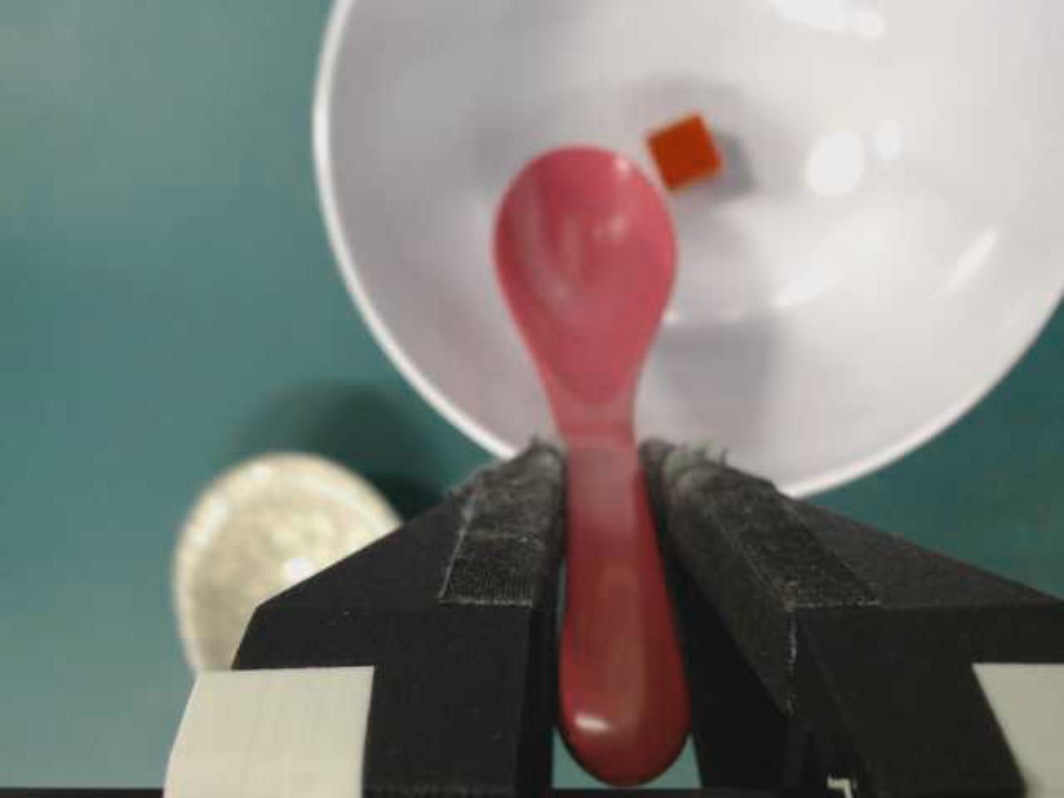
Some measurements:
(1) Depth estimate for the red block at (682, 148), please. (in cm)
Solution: 26 centimetres
